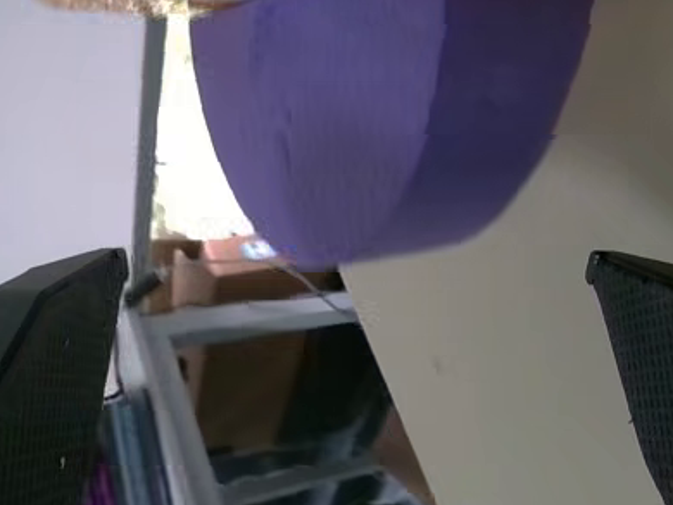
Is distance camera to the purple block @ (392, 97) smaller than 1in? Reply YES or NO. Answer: NO.
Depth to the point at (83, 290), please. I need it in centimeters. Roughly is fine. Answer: Roughly 8cm from the viewpoint.
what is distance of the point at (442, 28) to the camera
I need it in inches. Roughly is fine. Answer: It's 3in away.
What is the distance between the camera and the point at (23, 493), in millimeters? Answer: It's 66mm away.
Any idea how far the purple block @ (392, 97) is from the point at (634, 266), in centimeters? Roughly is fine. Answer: Close to 4cm.
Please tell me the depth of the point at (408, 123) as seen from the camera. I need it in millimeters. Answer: Approximately 87mm.
